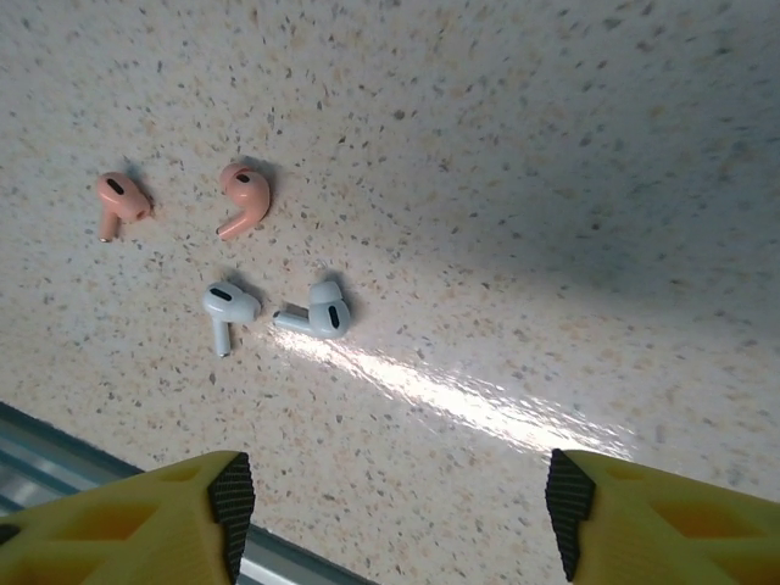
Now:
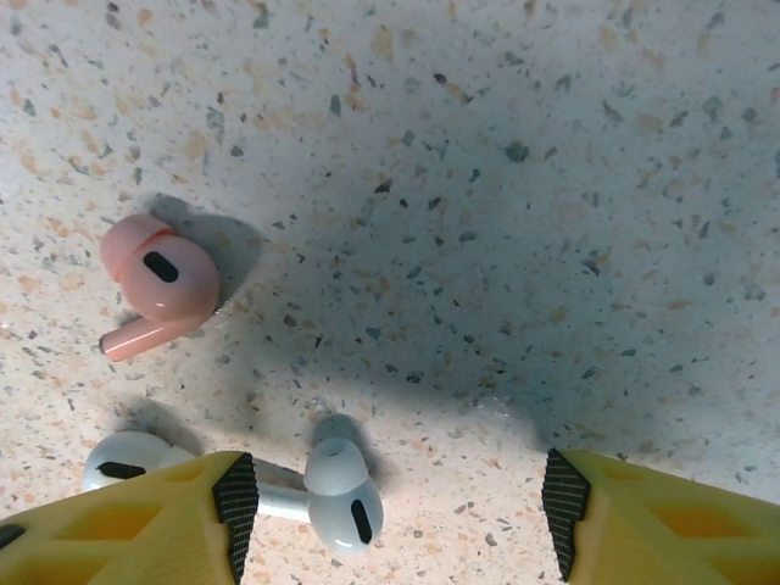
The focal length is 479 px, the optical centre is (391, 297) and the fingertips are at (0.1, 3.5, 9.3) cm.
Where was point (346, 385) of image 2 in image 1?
[332, 250]
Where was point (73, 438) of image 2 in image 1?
[200, 298]
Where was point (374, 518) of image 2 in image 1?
[341, 318]
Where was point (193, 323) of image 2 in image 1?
[259, 217]
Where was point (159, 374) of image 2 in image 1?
[242, 253]
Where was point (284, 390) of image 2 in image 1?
[302, 256]
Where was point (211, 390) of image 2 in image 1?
[266, 260]
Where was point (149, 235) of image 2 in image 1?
[239, 169]
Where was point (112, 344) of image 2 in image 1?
[222, 230]
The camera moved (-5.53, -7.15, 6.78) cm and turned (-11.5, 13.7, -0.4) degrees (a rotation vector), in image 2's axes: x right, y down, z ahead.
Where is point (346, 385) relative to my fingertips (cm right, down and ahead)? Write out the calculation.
In image 1: (332, 250)
Lens distortion: small
With the camera's turn undone = (332, 250) rotated by (11.5, -13.7, 0.4) degrees = (205, 142)
Shift in y = 142 − 385 = -243 px
Pixels from centre = 142 − 297 = -155 px
Depth = (focal length × move down − pixels from centre × move ahead) / shift = (479 × (-7.15) − (-155) × 6.78) / (-243) = (-3424.85 − (-1050.9)) / (-243) = -2373.95 / (-243) = 9.8 cm
Right of the camera = (x − centre x) × depth / focal length = (346 − 391) × 9.8 / 479 = -0.9 cm
Down from the camera = (y − centre y) × depth / focal length = (385 − 297) × 9.8 / 479 = 1.8 cm
From the fingertips = (right, down, depth) − fingertips = (-0.9, 1.8, 9.8) − (0.1, 3.5, 9.3) = (-1.0, -1.7, 0.5) cm
Would the fingertips close on that exact spot? maybe
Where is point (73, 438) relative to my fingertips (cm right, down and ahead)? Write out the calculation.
In image 1: (200, 298)
Lens distortion: small
With the camera's turn undone = (200, 298) rotated by (11.5, -13.7, 0.4) degrees = (44, 191)
Shift in y = 191 − 438 = -247 px
Pixels from centre = 191 − 297 = -106 px
Depth = (focal length × move down − pixels from centre × move ahead) / shift = (479 × (-7.15) − (-106) × 6.78) / (-247) = (-3424.85 − (-718.68)) / (-247) = -2706.17 / (-247) = 11.0 cm
Right of the camera = (x − centre x) × depth / focal length = (73 − 391) × 11.0 / 479 = -7.3 cm
Down from the camera = (y − centre y) × depth / focal length = (438 − 297) × 11.0 / 479 = 3.2 cm
From the fingertips = (right, down, depth) − fingertips = (-7.3, 3.2, 11.0) − (0.1, 3.5, 9.3) = (-7.4, -0.3, 1.7) cm
Would the fingertips close on that exact spot? no
